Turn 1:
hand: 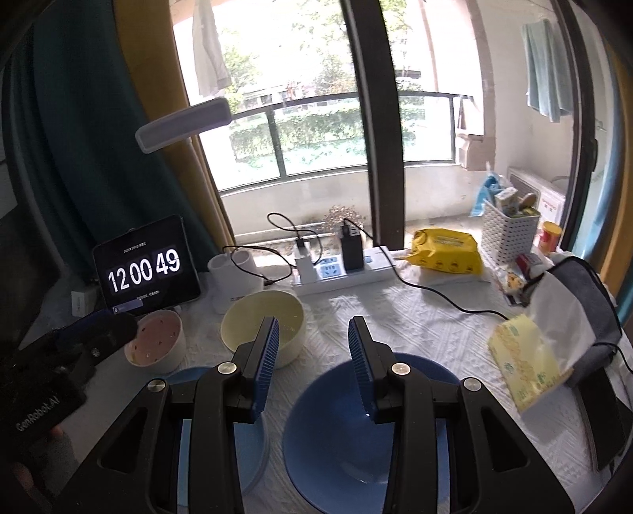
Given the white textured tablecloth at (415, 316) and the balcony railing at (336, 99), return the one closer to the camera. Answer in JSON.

{"estimate": "white textured tablecloth"}

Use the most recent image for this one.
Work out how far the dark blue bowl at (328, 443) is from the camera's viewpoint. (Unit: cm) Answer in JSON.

{"estimate_cm": 19.6}

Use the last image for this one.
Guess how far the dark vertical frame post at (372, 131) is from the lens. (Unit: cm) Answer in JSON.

{"estimate_cm": 45.0}

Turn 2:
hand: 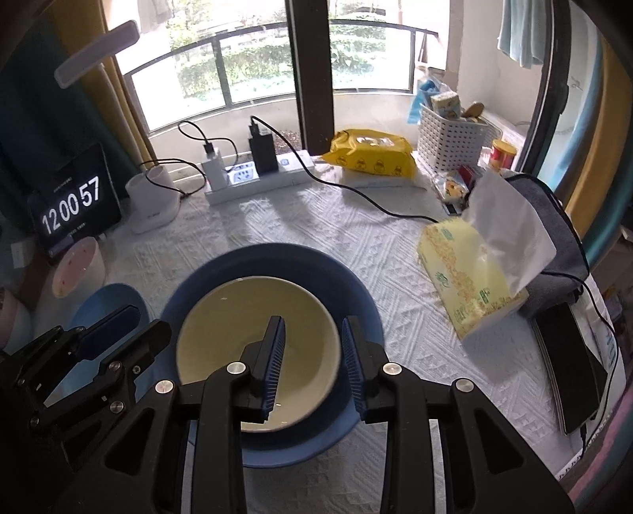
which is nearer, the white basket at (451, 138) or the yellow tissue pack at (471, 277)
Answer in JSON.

{"estimate": "yellow tissue pack"}

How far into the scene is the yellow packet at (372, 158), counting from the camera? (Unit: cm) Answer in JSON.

{"estimate_cm": 33.4}

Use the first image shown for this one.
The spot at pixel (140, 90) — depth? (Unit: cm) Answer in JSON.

{"estimate_cm": 25.2}

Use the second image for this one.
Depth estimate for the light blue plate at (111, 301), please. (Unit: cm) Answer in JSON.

{"estimate_cm": 23.8}

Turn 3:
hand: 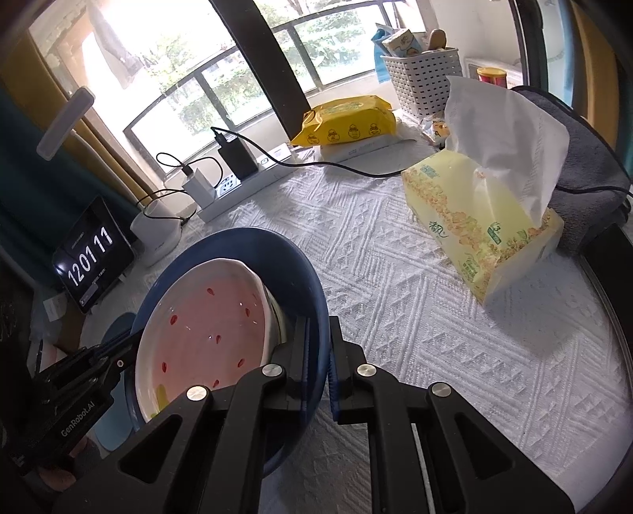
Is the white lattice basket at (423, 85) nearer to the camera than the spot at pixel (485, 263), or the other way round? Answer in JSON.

{"estimate": "spot at pixel (485, 263)"}

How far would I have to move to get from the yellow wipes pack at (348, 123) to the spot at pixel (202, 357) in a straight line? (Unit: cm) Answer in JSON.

{"estimate_cm": 31.6}

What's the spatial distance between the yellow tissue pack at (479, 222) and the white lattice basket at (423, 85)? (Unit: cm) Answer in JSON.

{"estimate_cm": 24.8}

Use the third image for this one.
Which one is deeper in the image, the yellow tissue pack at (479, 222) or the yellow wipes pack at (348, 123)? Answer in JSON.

{"estimate": "yellow wipes pack"}

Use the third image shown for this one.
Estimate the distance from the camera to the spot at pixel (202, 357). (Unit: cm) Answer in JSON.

{"estimate_cm": 16.3}

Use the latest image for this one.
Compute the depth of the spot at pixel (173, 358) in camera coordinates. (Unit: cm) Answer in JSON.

{"estimate_cm": 15.1}

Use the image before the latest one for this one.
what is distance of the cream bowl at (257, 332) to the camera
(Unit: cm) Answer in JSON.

{"estimate_cm": 19.5}

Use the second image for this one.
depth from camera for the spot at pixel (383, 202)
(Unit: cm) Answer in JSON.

{"estimate_cm": 34.2}

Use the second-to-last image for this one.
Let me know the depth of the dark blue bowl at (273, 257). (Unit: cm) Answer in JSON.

{"estimate_cm": 20.1}

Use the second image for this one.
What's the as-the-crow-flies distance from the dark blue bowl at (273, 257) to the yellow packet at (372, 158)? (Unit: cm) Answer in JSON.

{"estimate_cm": 23.3}

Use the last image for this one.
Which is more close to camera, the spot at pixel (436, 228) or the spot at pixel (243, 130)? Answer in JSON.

{"estimate": "spot at pixel (436, 228)"}

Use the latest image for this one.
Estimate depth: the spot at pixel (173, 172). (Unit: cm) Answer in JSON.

{"estimate_cm": 178.2}

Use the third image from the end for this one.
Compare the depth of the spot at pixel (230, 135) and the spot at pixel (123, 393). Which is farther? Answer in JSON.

{"estimate": "spot at pixel (230, 135)"}

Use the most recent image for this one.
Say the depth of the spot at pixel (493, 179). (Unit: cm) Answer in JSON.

{"estimate_cm": 12.8}

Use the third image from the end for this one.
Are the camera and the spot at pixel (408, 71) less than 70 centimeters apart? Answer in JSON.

{"estimate": false}

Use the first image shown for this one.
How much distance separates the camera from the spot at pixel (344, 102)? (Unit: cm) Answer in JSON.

{"estimate_cm": 155.5}

